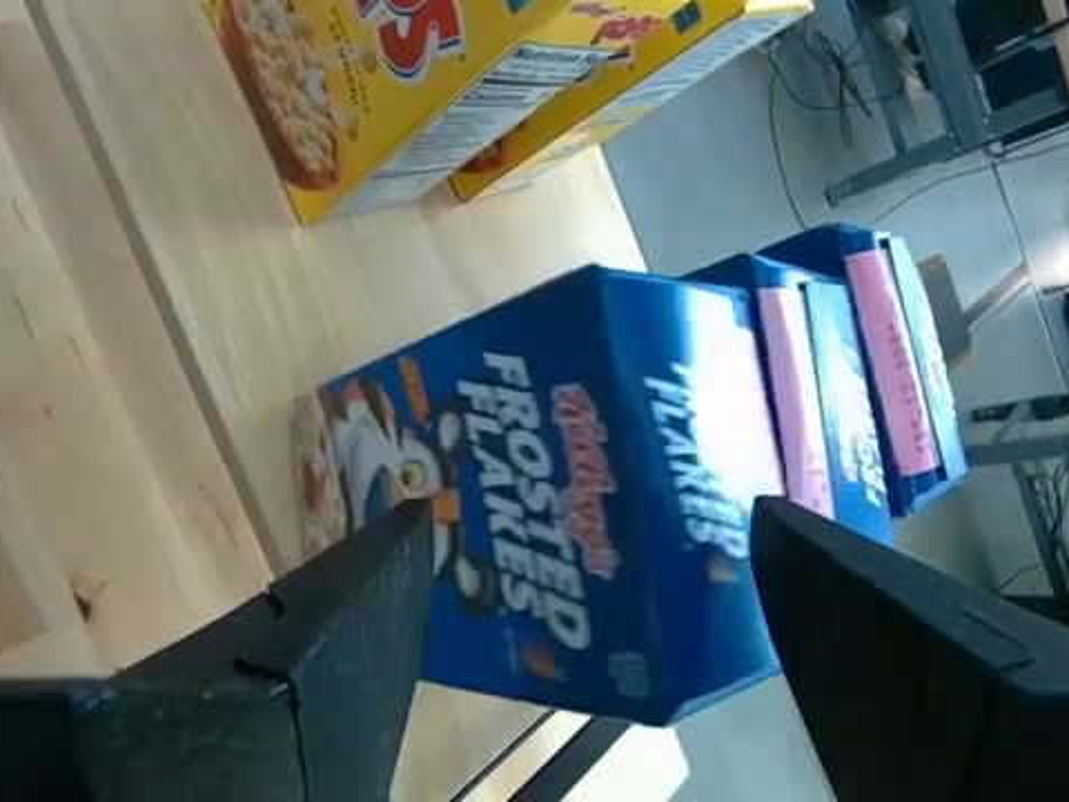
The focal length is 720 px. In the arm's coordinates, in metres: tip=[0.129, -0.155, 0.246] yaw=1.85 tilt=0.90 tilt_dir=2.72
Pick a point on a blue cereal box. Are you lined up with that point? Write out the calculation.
Blue cereal box: pixel (802, 315)
Spot straight below the gripper: (570, 529)
Offset right in the picture ≈ 0.051 m
Offset up in the picture ≈ 0.046 m
Picture right, in the arm's axes = (cos(yaw), sin(yaw)) = (cos(1.85), sin(1.85)) = (-0.276, 0.961)
Picture up, in the arm's axes = (-sin(yaw), cos(yaw)) = (-0.961, -0.276)
Move = offset right × picture right + offset up × picture up = 0.051 × (-0.276, 0.961) + 0.046 × (-0.961, -0.276) = (-0.058, 0.036) m
New position = tip + move = (0.129, -0.155) + (-0.058, 0.036) = (0.071, -0.119) m
Length of the move = √((-0.058)² + 0.036²) = 0.068 m
Lined up (within 0.02 m)? 0.068 ≥ 0.02, so no
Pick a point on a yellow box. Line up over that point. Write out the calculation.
Yellow box: pixel (635, 74)
Spot straight below the gripper: (570, 529)
Offset right in the picture ≈ 0.044 m
Offset up in the picture ≈ 0.126 m
Picture right, in the arm's axes = (cos(yaw), sin(yaw)) = (cos(1.85), sin(1.85)) = (-0.276, 0.961)
Picture up, in the arm's axes = (-sin(yaw), cos(yaw)) = (-0.961, -0.276)
Move = offset right × picture right + offset up × picture up = 0.044 × (-0.276, 0.961) + 0.126 × (-0.961, -0.276) = (-0.133, 0.008) m
New position = tip + move = (0.129, -0.155) + (-0.133, 0.008) = (-0.004, -0.147) m
Length of the move = √((-0.133)² + 0.008²) = 0.133 m
Lined up before the move (within 0.02 m)? 0.133 ≥ 0.02, so no
